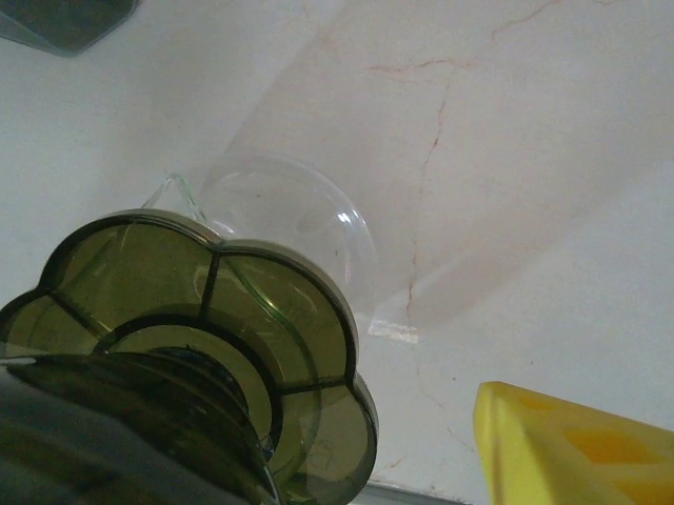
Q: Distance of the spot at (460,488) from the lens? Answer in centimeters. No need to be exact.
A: 24 centimeters.
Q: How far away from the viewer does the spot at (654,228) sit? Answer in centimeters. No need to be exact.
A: Maybe 20 centimeters.
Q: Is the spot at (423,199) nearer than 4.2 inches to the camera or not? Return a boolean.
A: false
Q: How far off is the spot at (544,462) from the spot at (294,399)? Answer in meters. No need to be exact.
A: ~0.05 meters
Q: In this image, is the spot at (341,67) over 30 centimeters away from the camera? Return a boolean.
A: false
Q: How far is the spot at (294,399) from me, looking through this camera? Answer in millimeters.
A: About 98 millimeters from the camera.
